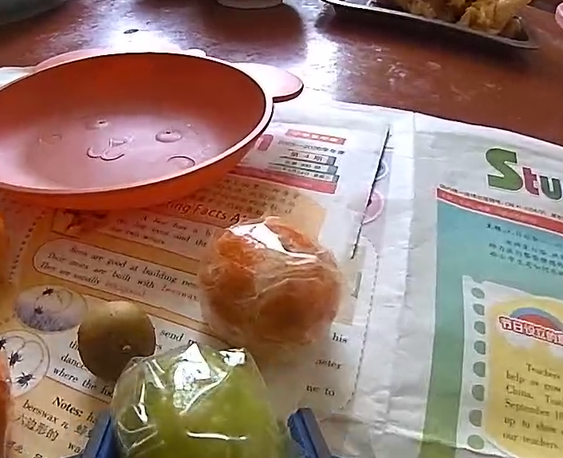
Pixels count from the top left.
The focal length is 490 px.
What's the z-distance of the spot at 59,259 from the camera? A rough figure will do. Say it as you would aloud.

eighteen centimetres

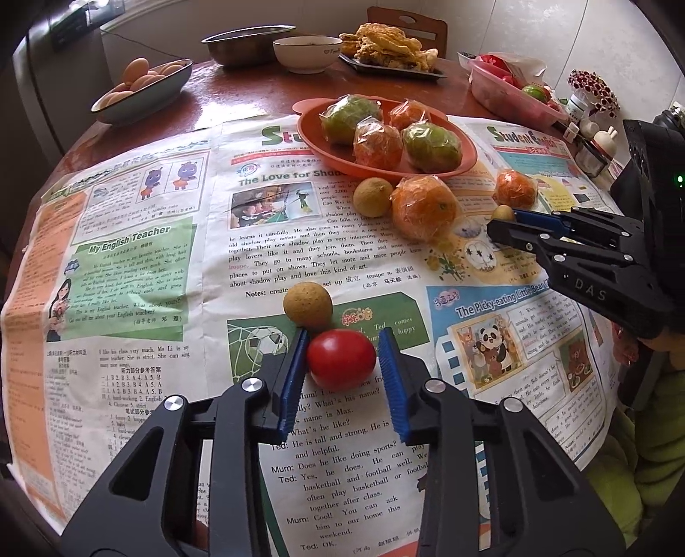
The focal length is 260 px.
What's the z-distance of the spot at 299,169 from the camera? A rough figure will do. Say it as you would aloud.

nineteen centimetres

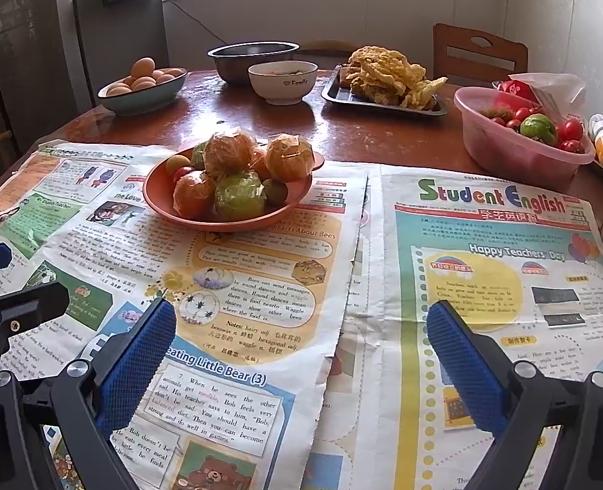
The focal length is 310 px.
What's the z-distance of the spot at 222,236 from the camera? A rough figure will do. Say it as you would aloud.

twenty-five centimetres

